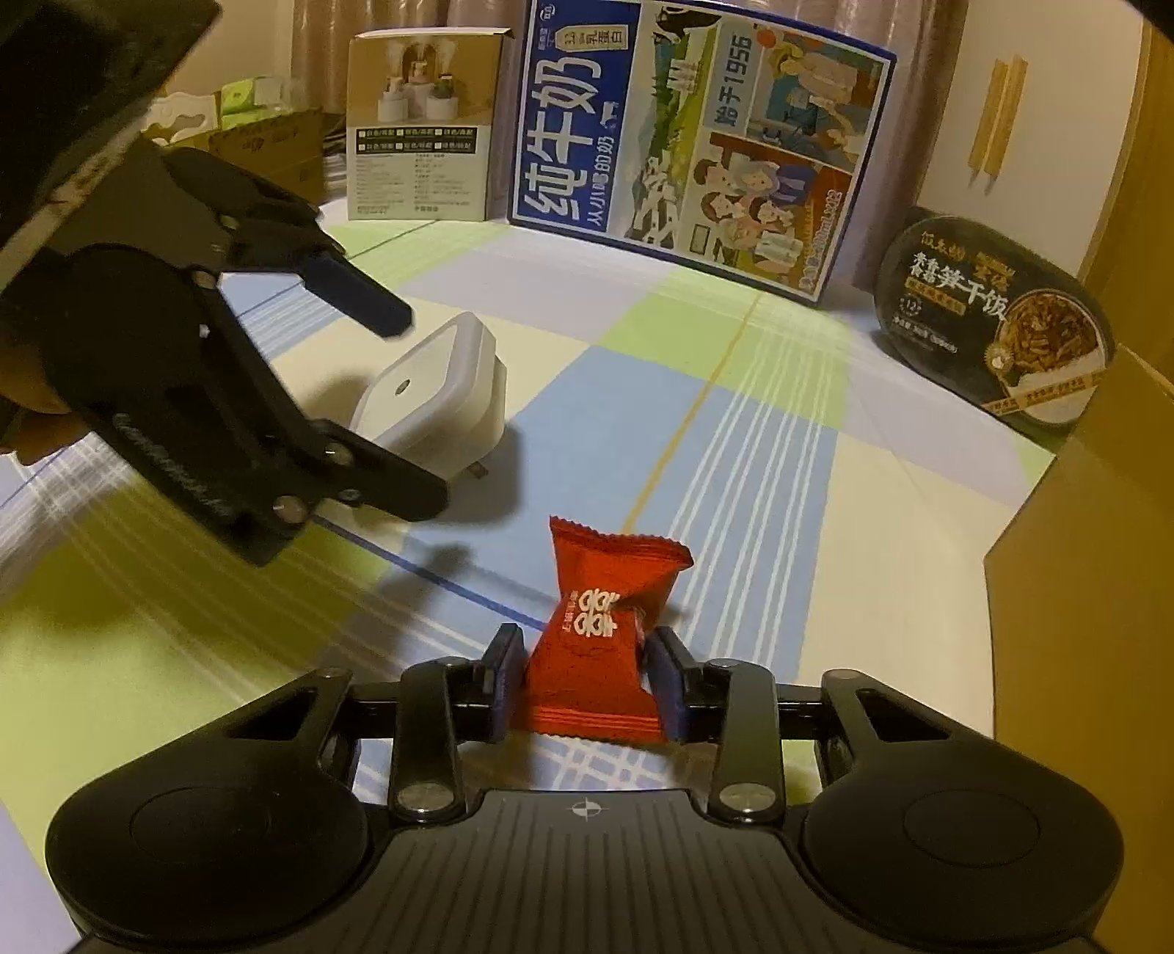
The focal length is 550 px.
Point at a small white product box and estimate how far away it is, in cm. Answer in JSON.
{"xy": [423, 125], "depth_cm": 36.8}
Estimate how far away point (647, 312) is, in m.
0.342
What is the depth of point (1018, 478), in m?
0.277
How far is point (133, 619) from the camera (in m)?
0.145
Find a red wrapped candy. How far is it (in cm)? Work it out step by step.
Location: (595, 639)
Endpoints: (591, 739), (622, 535)
Size in the image = sqrt((622 - 591)^2 + (739 - 535)^2) = 206 px
Actual size ≈ 6.0 cm
Distance from the camera = focal length * actual size / size in the image = 550 * 6.0 / 206 = 16.0 cm
